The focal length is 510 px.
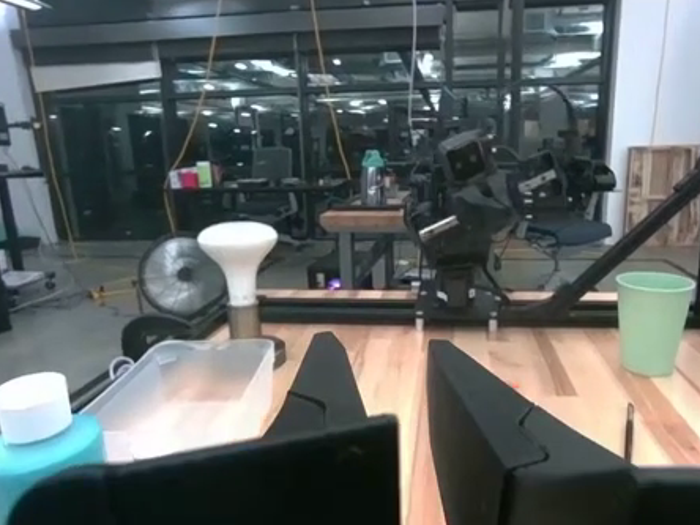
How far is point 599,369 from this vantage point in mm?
576

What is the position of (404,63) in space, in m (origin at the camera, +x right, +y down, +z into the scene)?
(0.416, -1.496, 3.851)

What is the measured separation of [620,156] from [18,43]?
477.8 centimetres

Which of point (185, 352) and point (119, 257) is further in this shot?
point (119, 257)

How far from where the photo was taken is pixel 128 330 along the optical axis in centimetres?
72.0

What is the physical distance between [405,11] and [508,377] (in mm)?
3721

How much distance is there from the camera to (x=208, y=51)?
13.551 ft

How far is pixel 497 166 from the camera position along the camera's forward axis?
60.3cm

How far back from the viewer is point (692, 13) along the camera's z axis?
3.349 metres

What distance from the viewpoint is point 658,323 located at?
0.535 meters

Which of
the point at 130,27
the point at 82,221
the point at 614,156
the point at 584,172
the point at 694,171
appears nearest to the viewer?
the point at 694,171

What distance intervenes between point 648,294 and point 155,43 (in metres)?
4.462

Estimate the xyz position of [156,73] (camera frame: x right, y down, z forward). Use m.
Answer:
(-1.538, -1.516, 4.237)

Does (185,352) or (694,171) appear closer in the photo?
(185,352)

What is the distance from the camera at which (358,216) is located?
1999 millimetres

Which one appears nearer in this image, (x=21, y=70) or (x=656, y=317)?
(x=656, y=317)

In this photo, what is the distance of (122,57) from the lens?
425.4 centimetres

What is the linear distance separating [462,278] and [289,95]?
3.684 m

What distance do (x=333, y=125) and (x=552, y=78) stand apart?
68.09 inches

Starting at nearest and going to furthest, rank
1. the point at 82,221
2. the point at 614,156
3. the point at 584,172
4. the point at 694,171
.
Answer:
the point at 694,171, the point at 584,172, the point at 614,156, the point at 82,221

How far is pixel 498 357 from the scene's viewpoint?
628mm

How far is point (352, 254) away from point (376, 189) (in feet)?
1.091

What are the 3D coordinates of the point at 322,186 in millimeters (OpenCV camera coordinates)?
(-205, -585, 4008)
